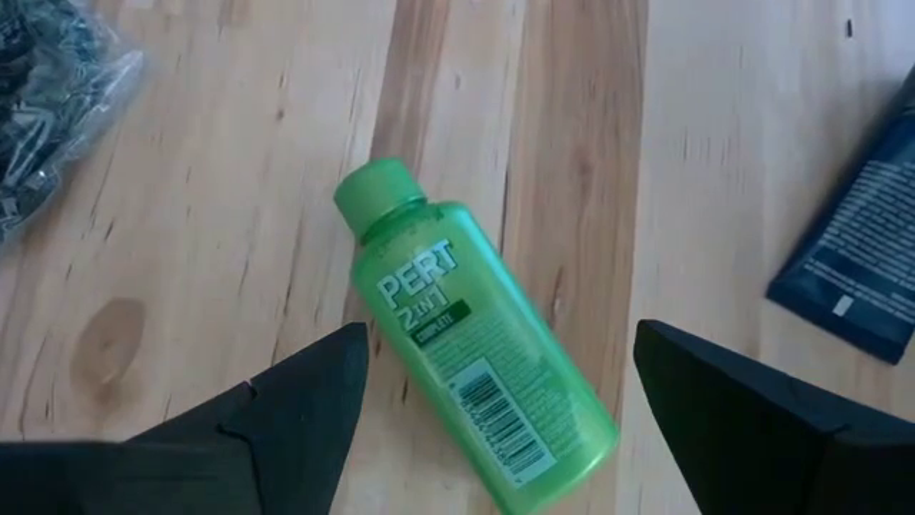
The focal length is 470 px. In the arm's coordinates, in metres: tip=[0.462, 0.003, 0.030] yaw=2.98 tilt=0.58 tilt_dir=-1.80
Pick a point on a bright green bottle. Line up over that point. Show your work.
Bright green bottle: at (465, 356)
Spot straight below the gripper: (509, 336)
Offset right in the picture ≈ -0.011 m
Offset up in the picture ≈ -0.005 m
Picture right, in the arm's axes = (cos(yaw), sin(yaw)) = (cos(2.98), sin(2.98)) = (-0.987, 0.161)
Picture up, in the arm's axes = (-sin(yaw), cos(yaw)) = (-0.161, -0.987)
Move = offset right × picture right + offset up × picture up = -0.011 × (-0.987, 0.161) + (-0.005) × (-0.161, -0.987) = (0.012, 0.003) m
Goal = tip + move = (0.462, 0.003) + (0.012, 0.003) = (0.474, 0.006) m
Distance to move = √(0.012² + 0.003²) = 0.012 m
Already lined up (within 0.02 m)? 0.012 < 0.02, so yes
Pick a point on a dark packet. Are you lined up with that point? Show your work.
Dark packet: at (858, 243)
Spot straight below the gripper: (509, 336)
Offset right in the picture ≈ 0.110 m
Offset up in the picture ≈ 0.029 m
Picture right, in the arm's axes = (cos(yaw), sin(yaw)) = (cos(2.98), sin(2.98)) = (-0.987, 0.161)
Picture up, in the arm's axes = (-sin(yaw), cos(yaw)) = (-0.161, -0.987)
Move = offset right × picture right + offset up × picture up = 0.110 × (-0.987, 0.161) + 0.029 × (-0.161, -0.987) = (-0.113, -0.011) m
Goal = tip + move = (0.462, 0.003) + (-0.113, -0.011) = (0.349, -0.008) m
Distance to move = √((-0.113)² + (-0.011)²) = 0.114 m
Lined up (within 0.02 m)? 0.114 ≥ 0.02, so no
